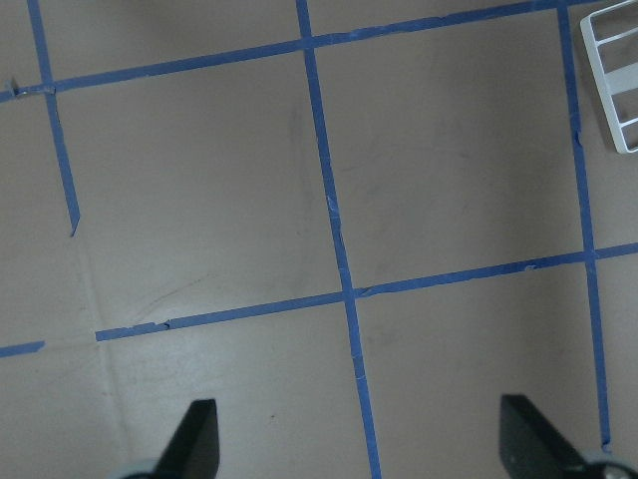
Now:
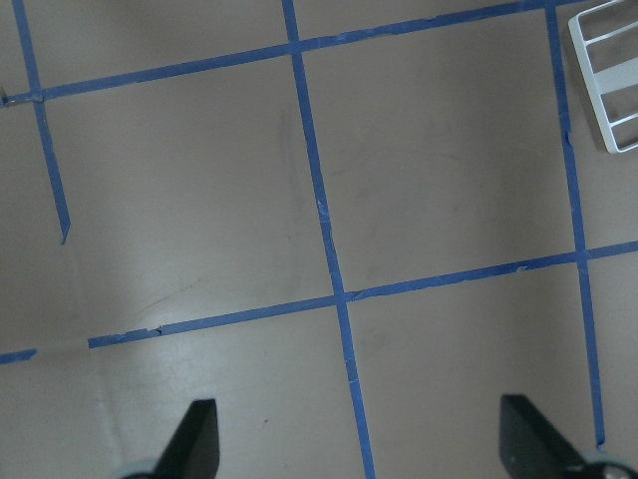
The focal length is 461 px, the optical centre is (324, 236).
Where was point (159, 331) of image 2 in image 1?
[167, 325]
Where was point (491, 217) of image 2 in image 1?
[501, 215]
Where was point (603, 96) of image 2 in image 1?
[613, 96]
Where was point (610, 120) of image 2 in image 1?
[620, 120]
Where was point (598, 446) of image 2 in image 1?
[603, 446]
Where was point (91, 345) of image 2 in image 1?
[98, 338]
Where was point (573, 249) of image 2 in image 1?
[581, 249]
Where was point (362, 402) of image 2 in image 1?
[368, 399]
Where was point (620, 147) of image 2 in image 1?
[630, 147]
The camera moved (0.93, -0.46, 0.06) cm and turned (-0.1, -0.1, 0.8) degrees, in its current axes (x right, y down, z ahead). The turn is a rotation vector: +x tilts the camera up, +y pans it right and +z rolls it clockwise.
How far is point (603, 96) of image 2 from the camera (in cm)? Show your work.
Same point in image 1: (613, 96)
Lens distortion: small
Without the rotation = (613, 96) rotated by (0.1, 0.1, -0.8) degrees = (612, 91)
Shift in x = 612 - 603 = 9 px, too small to triangulate
Depth by eye ~ 43.2 cm
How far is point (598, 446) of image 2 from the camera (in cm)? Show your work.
Same point in image 1: (603, 446)
Lens distortion: small
Without the rotation = (603, 446) rotated by (0.1, 0.1, -0.8) degrees = (607, 441)
Shift in x = 607 - 598 = 9 px, too small to triangulate
Depth by eye ~ 47.1 cm
